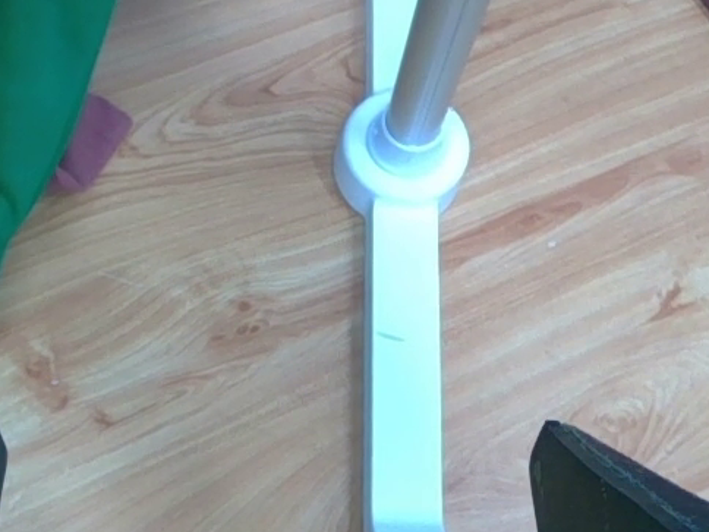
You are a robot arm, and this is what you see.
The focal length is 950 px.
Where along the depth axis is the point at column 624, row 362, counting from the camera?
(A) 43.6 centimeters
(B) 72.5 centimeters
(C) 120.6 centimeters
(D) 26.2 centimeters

A

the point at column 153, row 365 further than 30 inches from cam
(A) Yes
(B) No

B

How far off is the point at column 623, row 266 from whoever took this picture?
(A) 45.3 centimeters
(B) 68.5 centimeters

A

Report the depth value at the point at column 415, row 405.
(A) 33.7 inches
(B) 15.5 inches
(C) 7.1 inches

B

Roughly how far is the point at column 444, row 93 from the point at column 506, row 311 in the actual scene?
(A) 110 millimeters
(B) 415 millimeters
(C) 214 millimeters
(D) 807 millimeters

A

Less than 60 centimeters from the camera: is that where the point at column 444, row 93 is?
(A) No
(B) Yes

B

